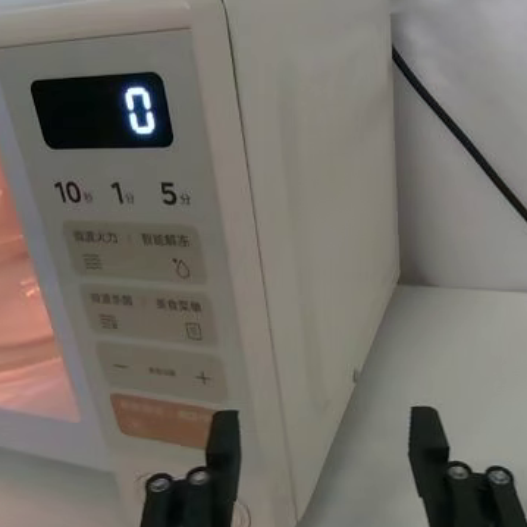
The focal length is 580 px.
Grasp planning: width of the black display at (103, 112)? The black display at (103, 112) is approximately 0.024 m in width.
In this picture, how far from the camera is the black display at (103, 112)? The black display at (103, 112) sits 0.190 m from the camera.
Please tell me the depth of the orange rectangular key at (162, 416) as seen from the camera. By my estimate, the orange rectangular key at (162, 416) is 0.241 m from the camera.
